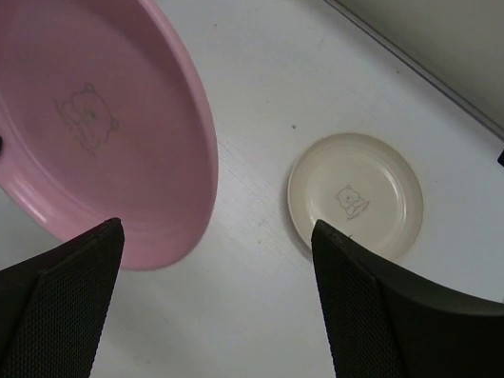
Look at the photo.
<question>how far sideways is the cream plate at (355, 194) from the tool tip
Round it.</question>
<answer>18 centimeters right</answer>
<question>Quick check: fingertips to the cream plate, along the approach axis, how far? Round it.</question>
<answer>25 centimeters</answer>
